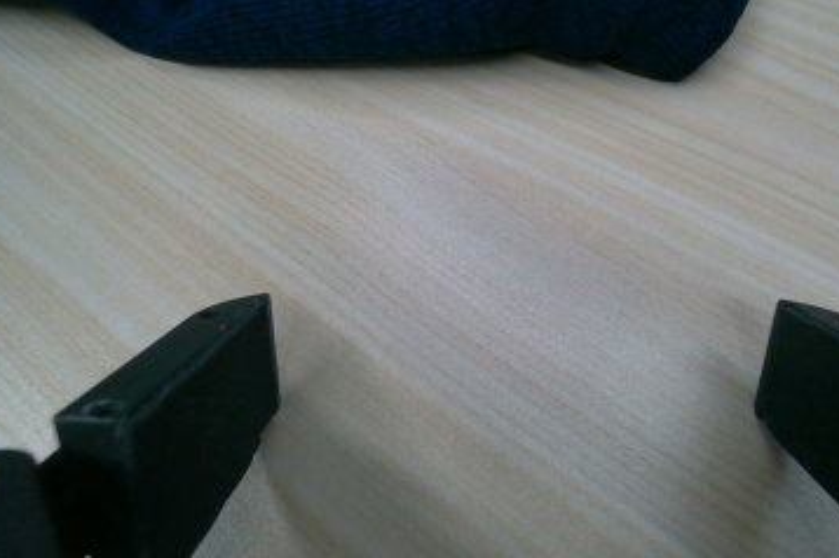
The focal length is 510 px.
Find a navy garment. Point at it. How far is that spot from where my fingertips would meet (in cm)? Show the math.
Where the fingertips would meet: pixel (505, 315), depth ≈ 11.2 cm
Navy garment: pixel (655, 33), depth ≈ 12.9 cm
Ahead = object depth - fingertip depth = 12.9 - 11.2 = 1.7 cm
Right of the fingertips ≈ 3.9 cm
Down from the fingertips ≈ -7.0 cm
Distance = sqrt(ahead^2 + right^2 + down^2) = sqrt(1.7^2 + 3.9^2 + (-7.0)^2) = 8.2 cm
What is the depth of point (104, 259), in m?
0.114
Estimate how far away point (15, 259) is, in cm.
11.4
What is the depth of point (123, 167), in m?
0.125
